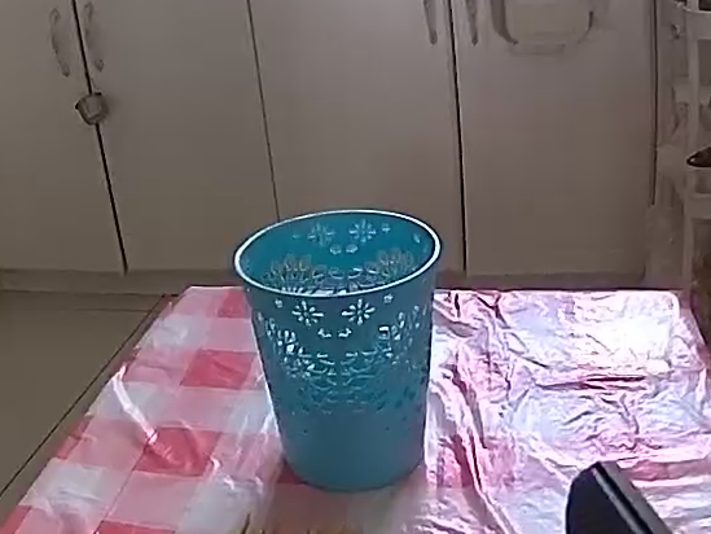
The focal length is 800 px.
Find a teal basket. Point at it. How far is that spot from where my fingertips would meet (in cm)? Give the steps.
Where the fingertips would meet: at (249, 473), depth ≈ 12.9 cm
Teal basket: at (361, 430), depth ≈ 49.5 cm
Forward = object depth - fingertip depth = 49.5 - 12.9 = 36.6 cm
Right of the fingertips ≈ 7.5 cm
Down from the fingertips ≈ 7.6 cm
Total distance = √(forward² + right² + down²) = √(36.6² + 7.5² + 7.6²) = 38.1 cm
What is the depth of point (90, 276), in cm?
182.9
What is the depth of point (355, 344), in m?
0.46
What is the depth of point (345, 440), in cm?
50.0
